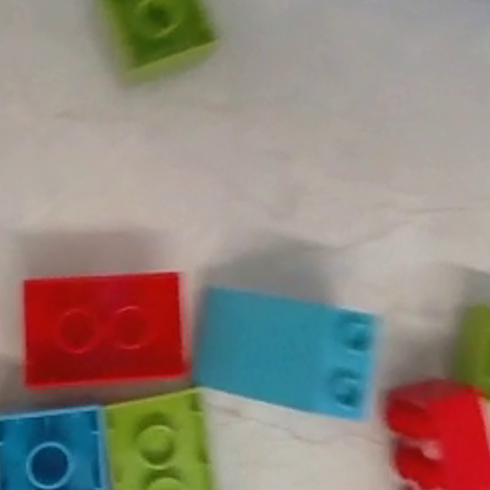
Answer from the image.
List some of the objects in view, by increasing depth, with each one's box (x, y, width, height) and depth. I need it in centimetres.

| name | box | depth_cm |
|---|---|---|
| blue toy brick | [196, 288, 181, 131] | 23.2 |
| red toy brick | [24, 272, 164, 115] | 23.7 |

